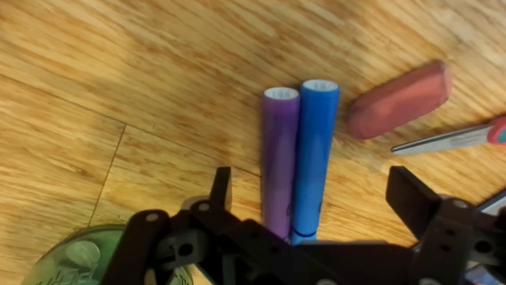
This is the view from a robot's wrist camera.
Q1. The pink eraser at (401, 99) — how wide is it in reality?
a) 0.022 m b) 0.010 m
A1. a) 0.022 m

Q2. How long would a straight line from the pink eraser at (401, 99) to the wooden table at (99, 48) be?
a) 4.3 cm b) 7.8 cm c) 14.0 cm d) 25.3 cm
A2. c) 14.0 cm

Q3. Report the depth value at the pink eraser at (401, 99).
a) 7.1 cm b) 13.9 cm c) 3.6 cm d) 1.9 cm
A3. b) 13.9 cm

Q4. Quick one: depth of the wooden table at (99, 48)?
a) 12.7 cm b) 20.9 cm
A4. a) 12.7 cm

